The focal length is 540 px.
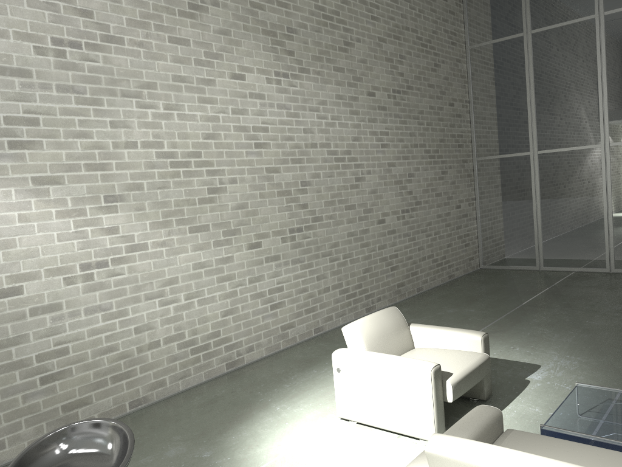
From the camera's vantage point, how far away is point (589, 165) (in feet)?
28.1

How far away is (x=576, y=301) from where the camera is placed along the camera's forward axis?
696cm

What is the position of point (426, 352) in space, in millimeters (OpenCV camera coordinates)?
(899, 927, 4184)

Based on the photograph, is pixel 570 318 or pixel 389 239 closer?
pixel 570 318

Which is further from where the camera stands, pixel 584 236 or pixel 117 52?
pixel 584 236

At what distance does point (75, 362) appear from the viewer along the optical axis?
4.22 m

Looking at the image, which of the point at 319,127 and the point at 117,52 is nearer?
the point at 117,52

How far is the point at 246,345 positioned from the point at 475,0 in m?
7.40

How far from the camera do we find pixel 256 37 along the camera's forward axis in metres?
5.73

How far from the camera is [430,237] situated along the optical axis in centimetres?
857

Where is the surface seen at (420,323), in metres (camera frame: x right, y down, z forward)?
(1.34, 1.09, 6.58)

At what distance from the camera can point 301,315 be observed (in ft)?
20.4

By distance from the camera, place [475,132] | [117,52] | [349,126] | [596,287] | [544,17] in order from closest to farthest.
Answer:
[117,52]
[349,126]
[596,287]
[544,17]
[475,132]

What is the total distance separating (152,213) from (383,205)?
12.2 feet

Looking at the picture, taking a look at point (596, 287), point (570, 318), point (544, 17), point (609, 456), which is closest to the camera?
point (609, 456)

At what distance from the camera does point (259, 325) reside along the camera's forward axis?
5.72 metres

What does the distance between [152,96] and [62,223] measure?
1.39m

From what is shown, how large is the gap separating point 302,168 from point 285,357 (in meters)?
2.15

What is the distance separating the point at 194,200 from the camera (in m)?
5.10

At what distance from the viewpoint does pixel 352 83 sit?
23.1ft

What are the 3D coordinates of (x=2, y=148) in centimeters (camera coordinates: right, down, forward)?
(-220, -61, 383)

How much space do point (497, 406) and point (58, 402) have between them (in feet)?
10.9

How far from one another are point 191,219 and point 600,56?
6935 millimetres
